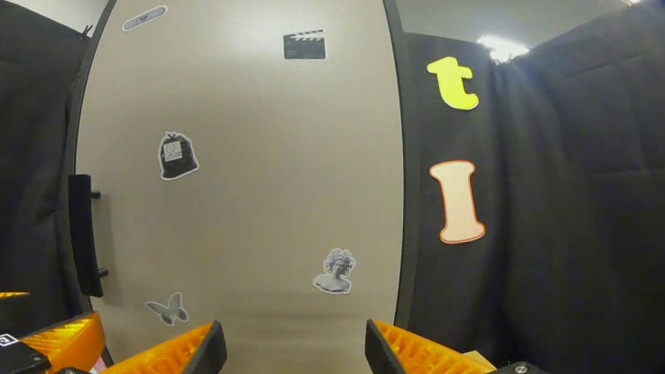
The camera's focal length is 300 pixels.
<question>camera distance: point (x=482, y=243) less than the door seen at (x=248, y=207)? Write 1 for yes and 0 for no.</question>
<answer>0</answer>
